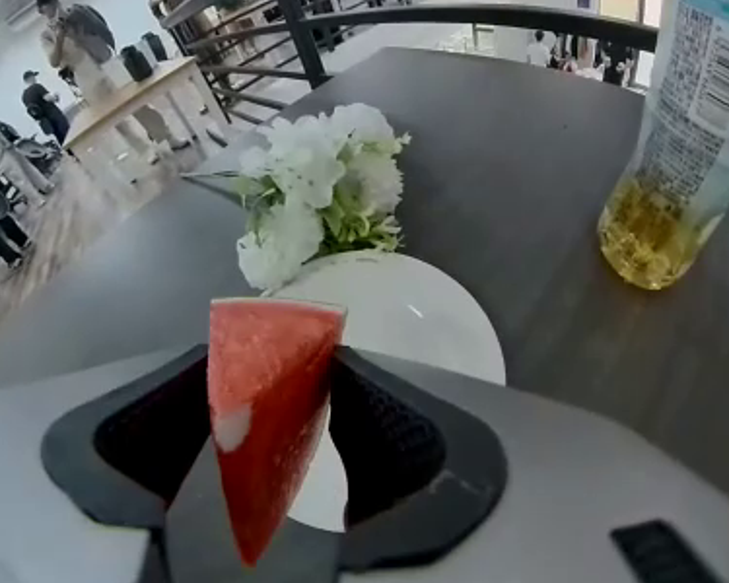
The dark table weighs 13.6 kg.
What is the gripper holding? The gripper is holding a wedge of watermelon.
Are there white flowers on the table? Yes, there are white flowers on the table.
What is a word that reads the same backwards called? It is called a palindrome.
What's the camera's distance to the plate near (428, 311)? Reply in plain English. The camera sees the plate near (428, 311) at a depth of 17.7 cm.
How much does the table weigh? 13.6 kg.
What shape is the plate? The plate is round.
